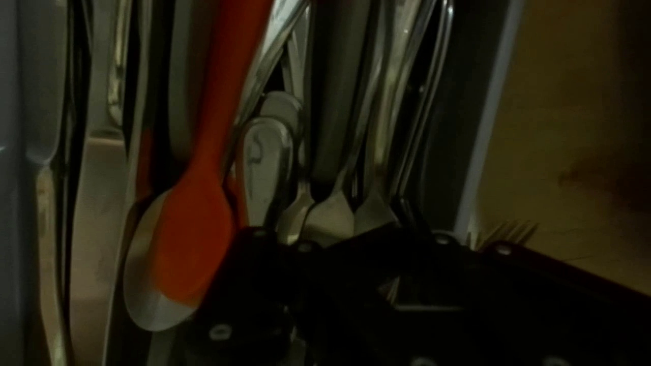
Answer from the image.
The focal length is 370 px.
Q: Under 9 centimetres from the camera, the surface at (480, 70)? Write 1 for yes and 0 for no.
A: 0
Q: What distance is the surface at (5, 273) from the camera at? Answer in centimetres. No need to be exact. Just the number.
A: 15
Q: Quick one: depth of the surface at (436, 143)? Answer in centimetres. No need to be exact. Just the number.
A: 17
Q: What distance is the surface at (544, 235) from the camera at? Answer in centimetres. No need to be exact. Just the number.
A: 21
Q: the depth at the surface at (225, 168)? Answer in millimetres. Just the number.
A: 158
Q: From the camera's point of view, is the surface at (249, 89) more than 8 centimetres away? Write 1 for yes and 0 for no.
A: 1
